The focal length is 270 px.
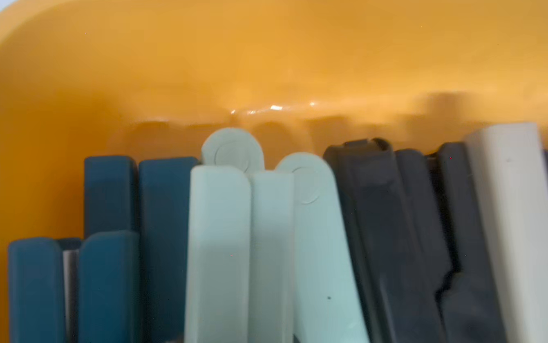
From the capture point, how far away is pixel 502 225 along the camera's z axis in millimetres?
140

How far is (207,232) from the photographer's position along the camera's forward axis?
73 millimetres

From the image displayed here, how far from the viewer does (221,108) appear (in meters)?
0.16

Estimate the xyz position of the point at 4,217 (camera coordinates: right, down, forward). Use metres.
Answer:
(-0.094, 0.015, 0.083)

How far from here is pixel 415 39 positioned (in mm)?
138

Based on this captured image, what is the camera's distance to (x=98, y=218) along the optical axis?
107 mm

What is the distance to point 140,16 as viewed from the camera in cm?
10.3

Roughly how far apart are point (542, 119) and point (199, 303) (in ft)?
0.75

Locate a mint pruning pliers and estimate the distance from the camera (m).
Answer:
(225,269), 0.072 m

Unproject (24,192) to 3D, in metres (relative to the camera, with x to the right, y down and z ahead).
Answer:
(-0.095, 0.007, 0.092)

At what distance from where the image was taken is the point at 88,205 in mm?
107

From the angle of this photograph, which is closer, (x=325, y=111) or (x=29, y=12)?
(x=29, y=12)

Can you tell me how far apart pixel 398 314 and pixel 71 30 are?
6.55 inches

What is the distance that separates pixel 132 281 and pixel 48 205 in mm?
53

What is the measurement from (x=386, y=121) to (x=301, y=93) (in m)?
0.06

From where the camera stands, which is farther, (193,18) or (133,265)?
(193,18)

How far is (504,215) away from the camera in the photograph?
140mm

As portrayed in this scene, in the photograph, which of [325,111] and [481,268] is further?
[325,111]
